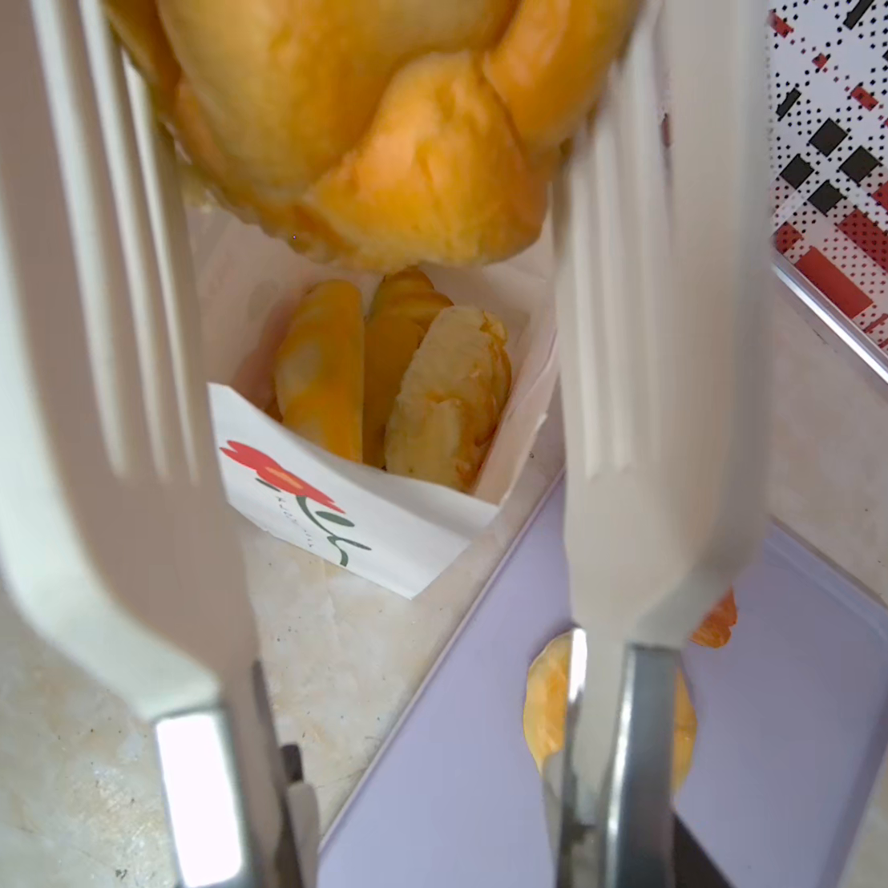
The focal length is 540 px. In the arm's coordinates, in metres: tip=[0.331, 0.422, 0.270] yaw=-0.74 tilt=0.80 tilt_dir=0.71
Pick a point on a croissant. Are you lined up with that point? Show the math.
Croissant: at (369, 125)
Spot straight below the gripper: (382, 698)
Offset right in the image: about -0.016 m
Offset up in the image: about 0.079 m
Image right, in the arm's axes = (cos(yaw), sin(yaw)) = (cos(-0.74), sin(-0.74)) = (0.738, -0.674)
Image up, in the arm's axes = (-sin(yaw), cos(yaw)) = (0.674, 0.738)
Move = offset right * image right + offset up * image up = -0.016 * (0.738, -0.674) + 0.079 * (0.674, 0.738) = (0.041, 0.069) m
New position = tip + move = (0.331, 0.422) + (0.041, 0.069) = (0.372, 0.491) m
Distance to move = sqrt(0.041^2 + 0.069^2) = 0.080 m
Lined up (within 0.02 m)? 0.080 >= 0.02, so no
